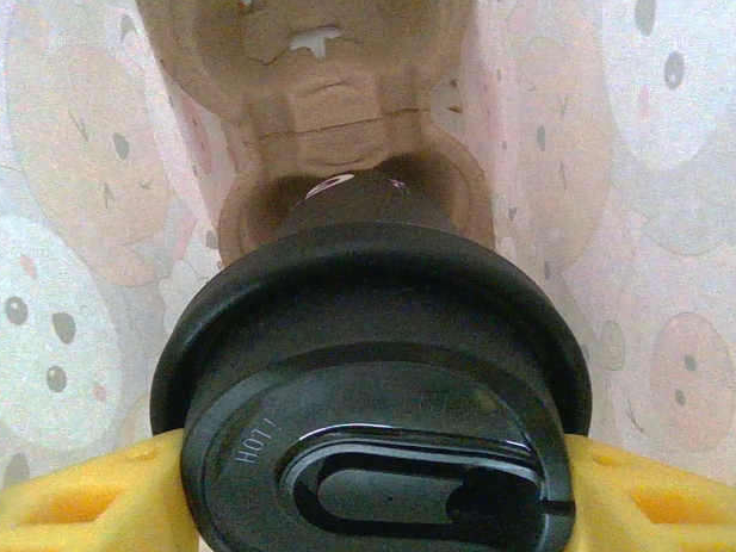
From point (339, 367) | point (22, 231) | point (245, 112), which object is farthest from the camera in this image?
point (245, 112)

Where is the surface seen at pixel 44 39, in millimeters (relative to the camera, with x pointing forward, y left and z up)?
(103, 71, 52)

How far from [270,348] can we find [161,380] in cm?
2.9

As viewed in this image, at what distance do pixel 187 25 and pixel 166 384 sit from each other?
122 mm

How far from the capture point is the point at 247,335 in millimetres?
78

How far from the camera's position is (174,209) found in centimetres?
15.1

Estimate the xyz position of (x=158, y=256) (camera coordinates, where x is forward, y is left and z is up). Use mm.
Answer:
(139, 62, 6)

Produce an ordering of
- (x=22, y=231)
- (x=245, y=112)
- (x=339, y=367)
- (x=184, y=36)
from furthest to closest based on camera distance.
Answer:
(x=245, y=112), (x=184, y=36), (x=22, y=231), (x=339, y=367)

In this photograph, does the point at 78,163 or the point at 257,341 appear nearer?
the point at 257,341

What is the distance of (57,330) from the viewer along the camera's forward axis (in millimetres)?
99

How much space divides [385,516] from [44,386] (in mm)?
72

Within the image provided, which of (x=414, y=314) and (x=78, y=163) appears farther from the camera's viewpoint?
(x=78, y=163)

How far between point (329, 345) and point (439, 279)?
2.2cm

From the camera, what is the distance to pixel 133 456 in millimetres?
81

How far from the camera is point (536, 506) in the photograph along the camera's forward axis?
7.9 cm

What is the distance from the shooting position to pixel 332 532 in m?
0.083

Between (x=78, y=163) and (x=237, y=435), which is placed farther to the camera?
(x=78, y=163)

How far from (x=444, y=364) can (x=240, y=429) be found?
0.111 feet

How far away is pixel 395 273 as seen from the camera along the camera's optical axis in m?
0.077

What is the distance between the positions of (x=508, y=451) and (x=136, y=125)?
12.9 cm

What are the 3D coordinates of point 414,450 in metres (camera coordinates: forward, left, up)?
(0.076, -0.008, -0.028)

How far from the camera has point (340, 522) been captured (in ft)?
0.273

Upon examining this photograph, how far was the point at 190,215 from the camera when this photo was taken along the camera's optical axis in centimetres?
16.0
